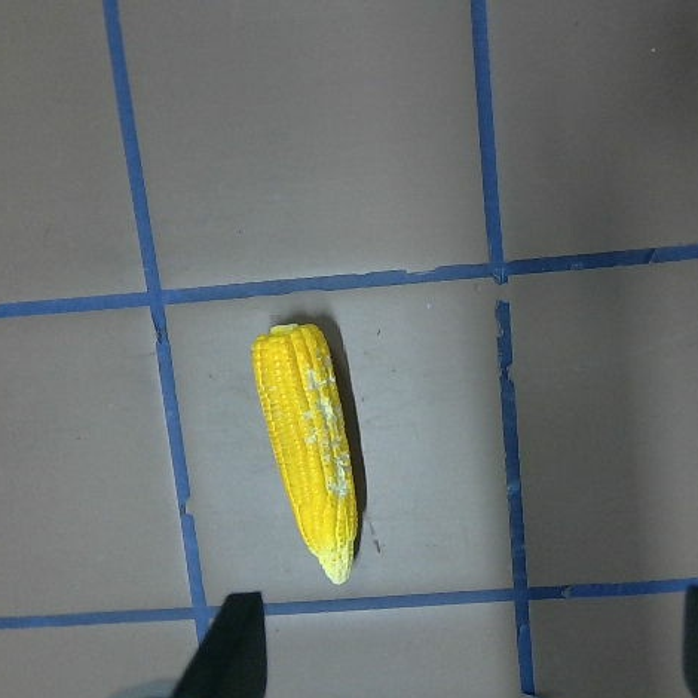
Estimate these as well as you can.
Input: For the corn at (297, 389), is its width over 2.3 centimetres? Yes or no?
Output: yes
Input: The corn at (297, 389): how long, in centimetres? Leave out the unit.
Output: 18.5
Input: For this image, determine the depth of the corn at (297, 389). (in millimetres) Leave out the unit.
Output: 437
